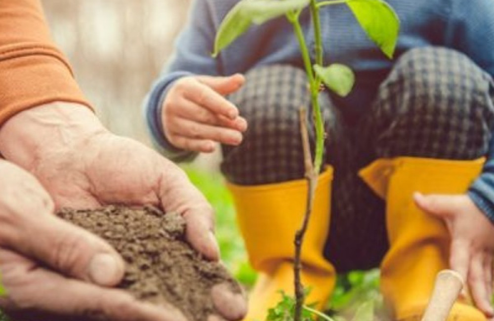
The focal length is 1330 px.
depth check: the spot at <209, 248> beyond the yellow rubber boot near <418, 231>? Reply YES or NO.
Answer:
NO
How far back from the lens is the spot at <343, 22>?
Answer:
1.57 meters
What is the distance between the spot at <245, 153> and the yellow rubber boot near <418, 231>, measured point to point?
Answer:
0.22 meters
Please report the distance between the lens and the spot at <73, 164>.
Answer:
1.23 meters
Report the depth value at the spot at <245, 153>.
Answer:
1.53 meters
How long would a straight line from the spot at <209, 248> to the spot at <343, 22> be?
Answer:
0.52 meters
